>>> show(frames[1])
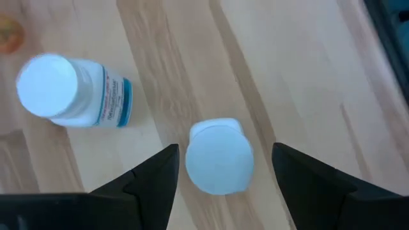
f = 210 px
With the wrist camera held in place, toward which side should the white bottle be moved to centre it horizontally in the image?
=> right
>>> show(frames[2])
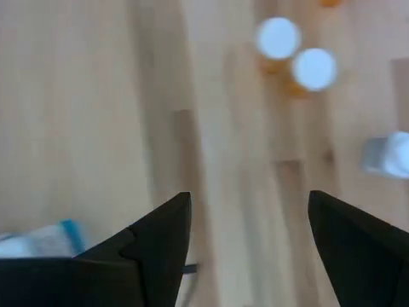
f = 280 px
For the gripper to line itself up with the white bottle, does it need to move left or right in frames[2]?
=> right
